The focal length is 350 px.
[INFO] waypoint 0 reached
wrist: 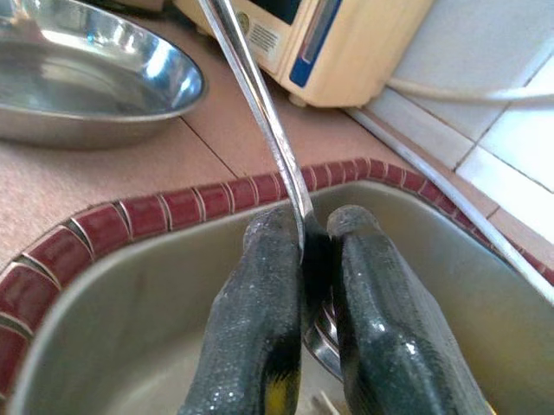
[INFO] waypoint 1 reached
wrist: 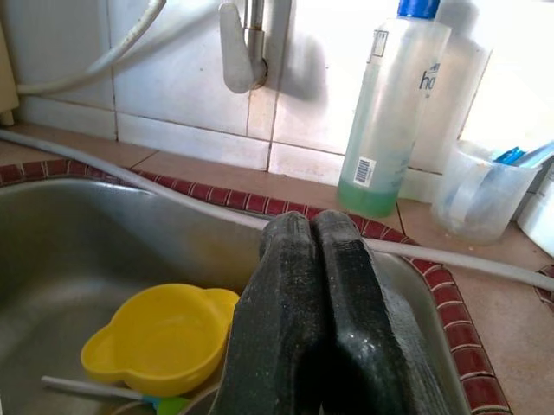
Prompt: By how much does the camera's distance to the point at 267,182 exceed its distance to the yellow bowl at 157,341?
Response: That's about 7.7 cm.

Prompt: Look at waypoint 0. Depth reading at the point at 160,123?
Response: Roughly 17.5 cm.

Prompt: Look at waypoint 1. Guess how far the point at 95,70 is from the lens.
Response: Estimated at 39.5 cm.

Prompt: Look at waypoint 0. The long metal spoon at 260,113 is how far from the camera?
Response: 7.3 cm from the camera.

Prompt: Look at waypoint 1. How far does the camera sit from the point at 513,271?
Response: Looks like 28.1 cm.

